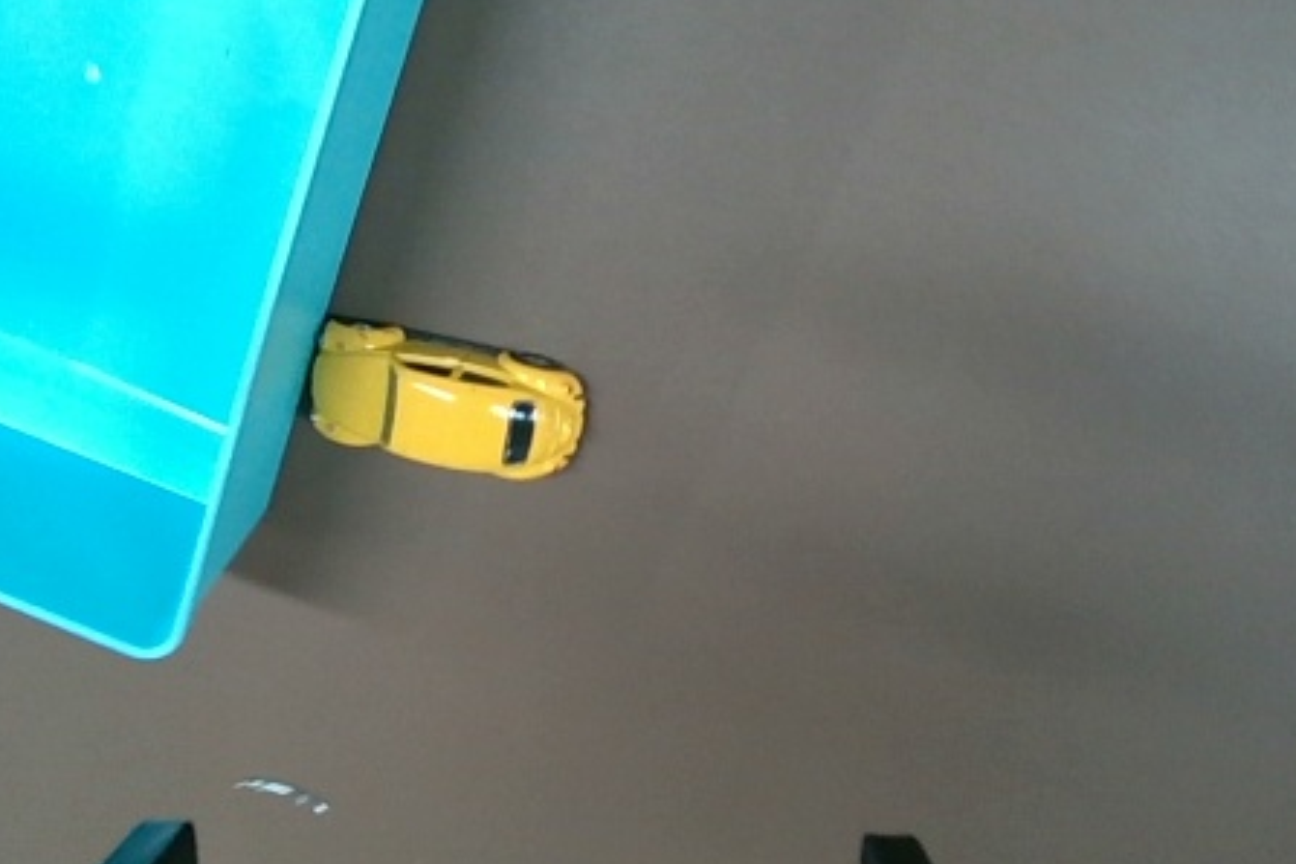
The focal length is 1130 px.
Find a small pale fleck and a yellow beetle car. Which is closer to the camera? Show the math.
Small pale fleck: pixel (279, 790), depth ≈ 52.1 cm
Yellow beetle car: pixel (447, 404), depth ≈ 41.5 cm
Depths: 41.5 < 52.1
Closer: yellow beetle car
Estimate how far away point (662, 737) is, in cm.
49.3
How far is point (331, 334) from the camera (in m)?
0.428
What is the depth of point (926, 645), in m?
0.466
